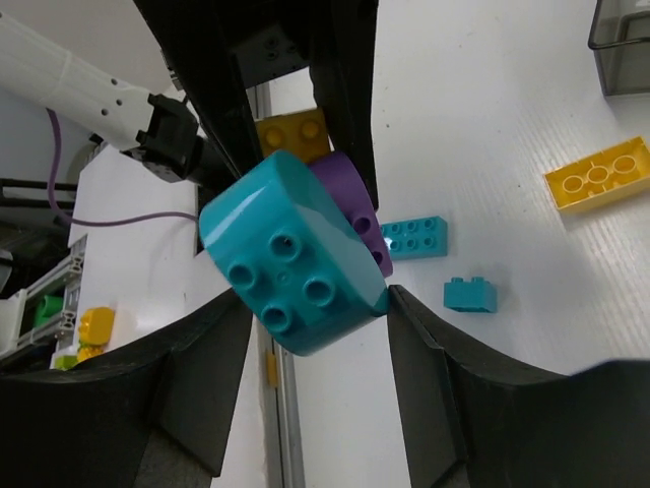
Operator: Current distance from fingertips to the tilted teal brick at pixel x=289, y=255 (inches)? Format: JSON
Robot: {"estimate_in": 1.7}
